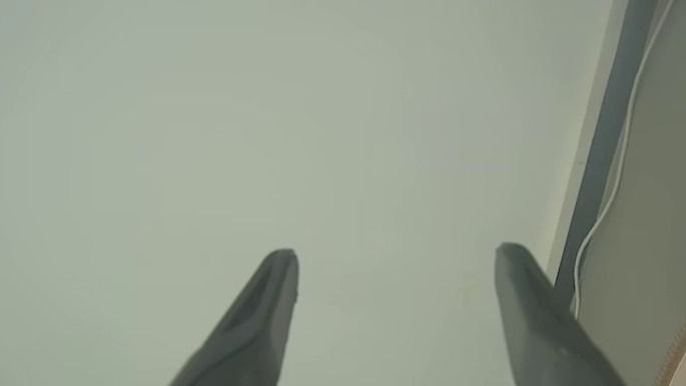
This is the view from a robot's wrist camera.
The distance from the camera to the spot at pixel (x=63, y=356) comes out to 31 in.
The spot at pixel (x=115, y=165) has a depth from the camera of 26 in.
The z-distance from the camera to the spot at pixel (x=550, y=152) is 29 in.
